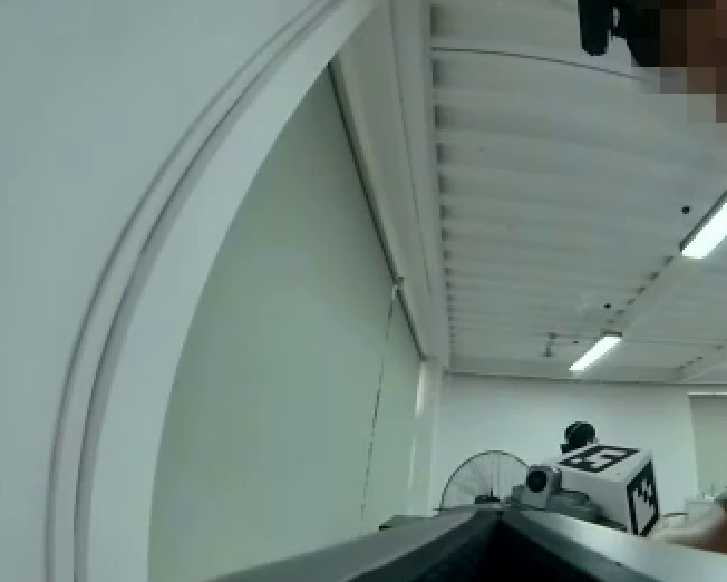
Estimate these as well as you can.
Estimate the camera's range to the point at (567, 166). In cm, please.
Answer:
168.9cm
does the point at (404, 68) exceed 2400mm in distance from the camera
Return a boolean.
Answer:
false
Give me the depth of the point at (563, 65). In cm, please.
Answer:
124.9cm
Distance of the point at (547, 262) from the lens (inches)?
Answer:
96.3in
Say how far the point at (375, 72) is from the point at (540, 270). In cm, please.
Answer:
202.7cm
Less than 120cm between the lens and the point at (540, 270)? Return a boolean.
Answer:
false
